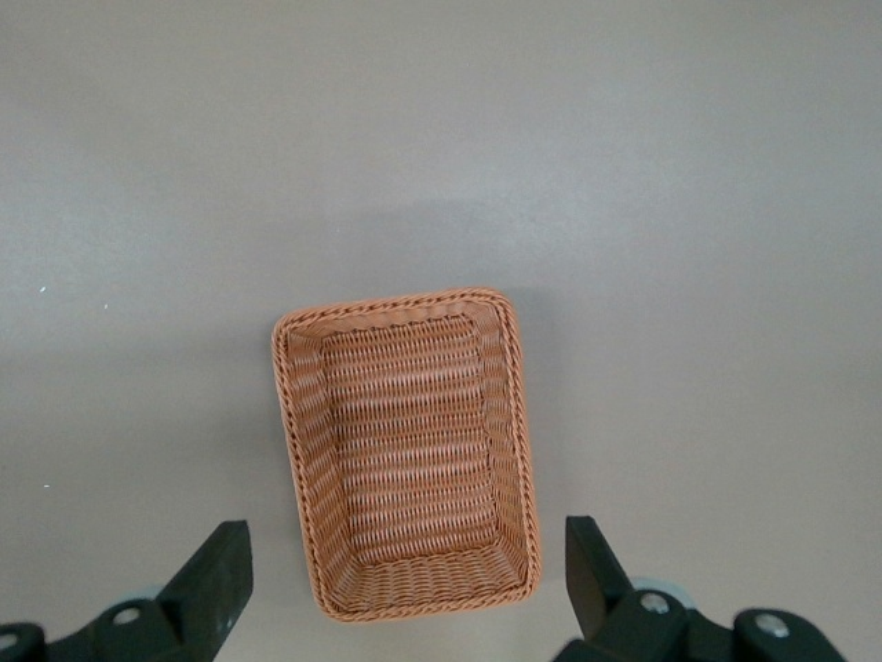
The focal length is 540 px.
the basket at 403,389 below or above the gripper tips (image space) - above
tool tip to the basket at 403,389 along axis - 41.9 centimetres
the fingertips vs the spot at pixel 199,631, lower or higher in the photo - higher
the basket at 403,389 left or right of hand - left
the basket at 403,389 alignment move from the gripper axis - left: 3.1 centimetres, down: 5.1 centimetres
